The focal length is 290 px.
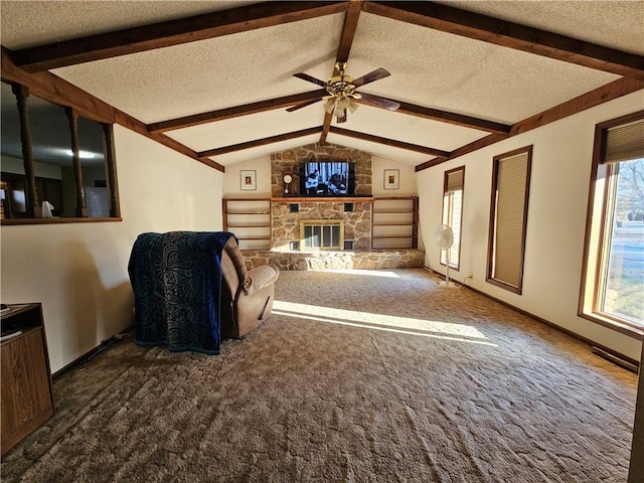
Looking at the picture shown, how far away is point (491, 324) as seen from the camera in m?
3.27

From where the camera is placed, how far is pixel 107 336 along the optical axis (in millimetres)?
2785

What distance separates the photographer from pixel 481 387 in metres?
2.08

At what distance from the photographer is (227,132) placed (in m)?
4.71

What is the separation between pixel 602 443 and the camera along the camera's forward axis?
5.18 ft

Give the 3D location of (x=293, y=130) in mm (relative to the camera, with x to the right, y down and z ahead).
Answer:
(-540, -2093, 5484)

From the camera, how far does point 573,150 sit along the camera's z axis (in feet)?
9.49

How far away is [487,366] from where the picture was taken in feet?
7.75

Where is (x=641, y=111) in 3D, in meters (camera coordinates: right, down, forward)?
(2.52, -1.03, 2.30)

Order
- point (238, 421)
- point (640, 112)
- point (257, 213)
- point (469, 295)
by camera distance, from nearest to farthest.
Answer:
point (238, 421), point (640, 112), point (469, 295), point (257, 213)

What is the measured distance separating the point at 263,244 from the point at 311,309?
12.3 ft

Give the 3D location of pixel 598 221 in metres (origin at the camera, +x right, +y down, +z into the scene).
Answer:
(2.56, -0.18, 2.70)

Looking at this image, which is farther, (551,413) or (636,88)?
(636,88)

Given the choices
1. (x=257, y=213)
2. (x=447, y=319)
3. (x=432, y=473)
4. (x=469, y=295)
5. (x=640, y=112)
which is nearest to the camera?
(x=432, y=473)

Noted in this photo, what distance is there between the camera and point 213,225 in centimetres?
627

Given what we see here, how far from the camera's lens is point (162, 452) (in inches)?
59.9

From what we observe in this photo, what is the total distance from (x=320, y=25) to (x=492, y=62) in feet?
4.92

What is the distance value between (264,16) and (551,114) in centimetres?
308

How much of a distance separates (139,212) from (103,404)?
86.7 inches

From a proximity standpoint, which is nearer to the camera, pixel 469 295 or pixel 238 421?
pixel 238 421

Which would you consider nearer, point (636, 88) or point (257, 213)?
point (636, 88)

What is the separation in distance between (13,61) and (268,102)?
232 cm

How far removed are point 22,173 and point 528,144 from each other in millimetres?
7275
